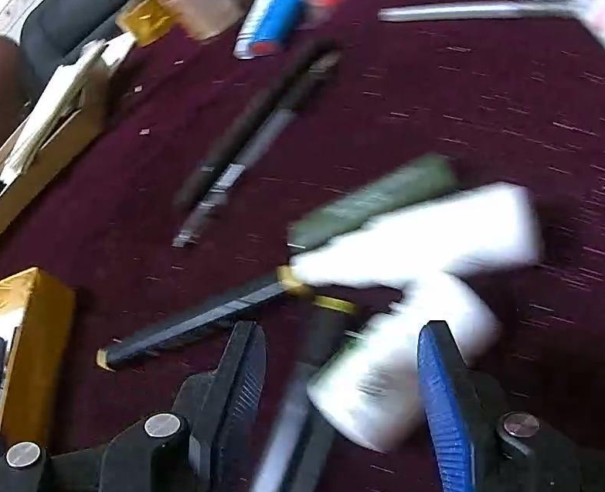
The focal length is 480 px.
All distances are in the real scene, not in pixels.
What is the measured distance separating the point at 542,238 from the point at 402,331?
0.228ft

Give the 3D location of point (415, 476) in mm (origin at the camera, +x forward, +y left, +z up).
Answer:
(155, -39, -84)

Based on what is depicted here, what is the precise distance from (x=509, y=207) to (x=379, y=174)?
0.090 meters

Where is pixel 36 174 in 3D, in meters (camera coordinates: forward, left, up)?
(0.475, 0.303, 0.076)

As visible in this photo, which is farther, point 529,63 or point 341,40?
point 341,40

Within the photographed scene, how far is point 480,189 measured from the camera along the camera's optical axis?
0.196 meters

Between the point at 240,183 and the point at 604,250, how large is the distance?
211 millimetres

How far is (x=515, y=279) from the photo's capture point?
16.8 cm

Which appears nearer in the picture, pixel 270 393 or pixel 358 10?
pixel 270 393

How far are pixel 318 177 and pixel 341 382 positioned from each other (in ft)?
0.429

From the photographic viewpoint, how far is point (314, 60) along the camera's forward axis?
0.979 ft

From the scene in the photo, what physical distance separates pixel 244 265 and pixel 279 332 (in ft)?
0.165

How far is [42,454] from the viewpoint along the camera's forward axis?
0.071 metres

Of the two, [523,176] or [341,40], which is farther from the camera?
[341,40]

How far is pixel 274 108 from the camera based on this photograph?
29.7 centimetres

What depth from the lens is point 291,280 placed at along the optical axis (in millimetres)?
216

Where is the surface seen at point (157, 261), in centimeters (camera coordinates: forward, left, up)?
(30.5, 9.6, -1.1)

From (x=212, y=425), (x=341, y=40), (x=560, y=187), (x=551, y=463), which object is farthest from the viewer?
(x=341, y=40)

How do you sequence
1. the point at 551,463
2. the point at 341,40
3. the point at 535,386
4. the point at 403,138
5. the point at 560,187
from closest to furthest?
1. the point at 551,463
2. the point at 535,386
3. the point at 560,187
4. the point at 403,138
5. the point at 341,40

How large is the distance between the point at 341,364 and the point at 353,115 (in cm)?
15.7

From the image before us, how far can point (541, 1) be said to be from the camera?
21.3 centimetres

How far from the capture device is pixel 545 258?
16.5 centimetres

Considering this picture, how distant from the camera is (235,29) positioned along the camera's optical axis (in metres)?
0.415
